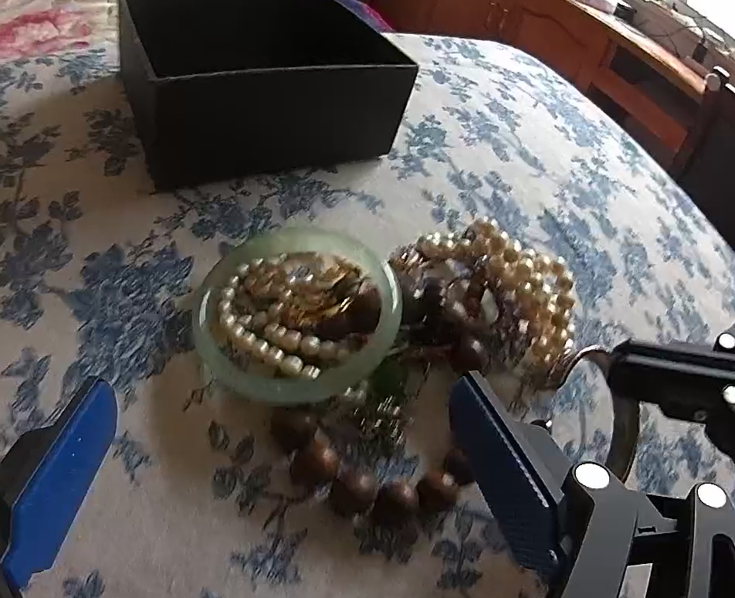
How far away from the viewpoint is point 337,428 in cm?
15.3

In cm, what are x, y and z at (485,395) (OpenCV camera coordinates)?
(2.7, 2.2, 10.6)

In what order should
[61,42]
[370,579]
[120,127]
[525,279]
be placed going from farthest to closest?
[61,42] > [120,127] > [525,279] > [370,579]

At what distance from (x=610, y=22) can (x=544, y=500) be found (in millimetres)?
1469

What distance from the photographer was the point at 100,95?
0.223m

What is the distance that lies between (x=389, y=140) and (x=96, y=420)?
19.7 centimetres

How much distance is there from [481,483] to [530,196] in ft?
0.690

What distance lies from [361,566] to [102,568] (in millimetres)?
75

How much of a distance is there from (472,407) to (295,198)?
0.138 meters

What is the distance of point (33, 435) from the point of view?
0.251 feet

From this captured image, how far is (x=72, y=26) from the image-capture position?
2.596 feet

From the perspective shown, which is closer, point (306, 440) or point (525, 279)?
point (306, 440)

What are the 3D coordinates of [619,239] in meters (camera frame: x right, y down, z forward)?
(0.164, -0.034, 0.275)

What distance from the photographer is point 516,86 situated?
37.5 centimetres

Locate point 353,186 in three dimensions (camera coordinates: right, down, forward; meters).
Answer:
(-0.006, -0.055, 0.228)

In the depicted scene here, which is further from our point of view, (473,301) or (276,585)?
(473,301)

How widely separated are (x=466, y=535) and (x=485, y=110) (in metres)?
0.286

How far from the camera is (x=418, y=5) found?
1.551m

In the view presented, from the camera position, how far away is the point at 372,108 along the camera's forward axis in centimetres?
21.3

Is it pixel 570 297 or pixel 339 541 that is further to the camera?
pixel 570 297

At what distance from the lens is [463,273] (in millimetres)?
206

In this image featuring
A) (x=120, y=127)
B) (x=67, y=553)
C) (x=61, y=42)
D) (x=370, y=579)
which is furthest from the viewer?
(x=61, y=42)

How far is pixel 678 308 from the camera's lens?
0.252m
